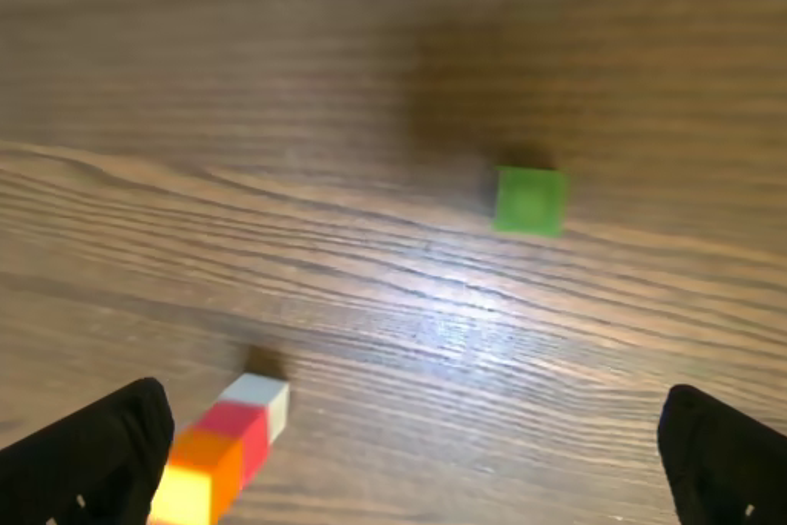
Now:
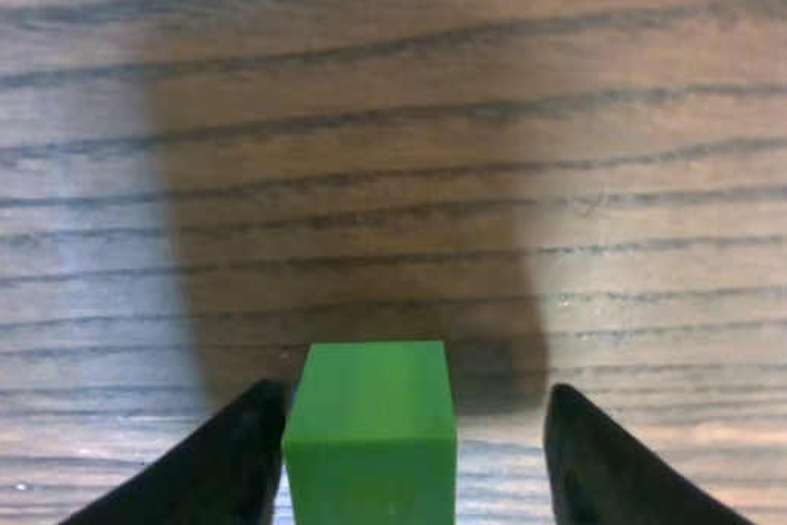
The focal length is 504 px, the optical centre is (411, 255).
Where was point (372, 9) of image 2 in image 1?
[539, 32]
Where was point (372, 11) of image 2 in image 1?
[539, 33]
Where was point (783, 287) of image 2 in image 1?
[716, 166]
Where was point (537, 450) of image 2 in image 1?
[591, 245]
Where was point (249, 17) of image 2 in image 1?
[492, 32]
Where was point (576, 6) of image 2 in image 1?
[619, 35]
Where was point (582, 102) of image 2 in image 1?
[620, 72]
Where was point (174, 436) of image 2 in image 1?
[418, 214]
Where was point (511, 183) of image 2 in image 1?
[587, 104]
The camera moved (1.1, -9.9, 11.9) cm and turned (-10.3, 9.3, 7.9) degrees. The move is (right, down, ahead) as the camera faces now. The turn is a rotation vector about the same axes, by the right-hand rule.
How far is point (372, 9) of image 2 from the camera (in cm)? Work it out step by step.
Match in image 1: (539, 32)
Lens distortion: small
Corrected for the turn = (539, 32) rotated by (10.3, -9.3, -7.9) degrees = (423, -91)
Parallax in y = -91 − 9 = -100 px
Pixels from centre = -91 − 255 = -346 px
Depth = (focal length × move down − pixels from centre × move ahead) / parallax = (504 × (-9.9) − (-346) × 11.9) / (-100) = (-4989.6 − (-4117.4)) / (-100) = -872.2 / (-100) = 8.7 cm
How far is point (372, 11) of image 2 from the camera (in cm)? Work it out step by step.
Match in image 1: (539, 33)
Lens distortion: small
Corrected for the turn = (539, 33) rotated by (10.3, -9.3, -7.9) degrees = (423, -90)
Parallax in y = -90 − 11 = -101 px
Pixels from centre = -90 − 255 = -345 px
Depth = (focal length × move down − pixels from centre × move ahead) / parallax = (504 × (-9.9) − (-345) × 11.9) / (-101) = (-4989.6 − (-4105.5)) / (-101) = -884.1 / (-101) = 8.8 cm
